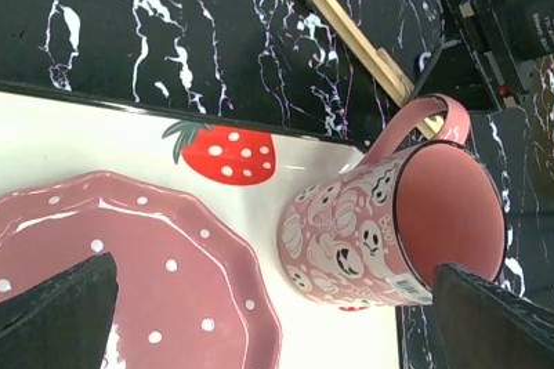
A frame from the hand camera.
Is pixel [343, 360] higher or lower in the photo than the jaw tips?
lower
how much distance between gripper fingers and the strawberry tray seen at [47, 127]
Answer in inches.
8.1 inches
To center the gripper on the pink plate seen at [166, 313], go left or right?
left
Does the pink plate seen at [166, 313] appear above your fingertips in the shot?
no
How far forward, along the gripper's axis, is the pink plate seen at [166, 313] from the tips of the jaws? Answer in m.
0.068 metres
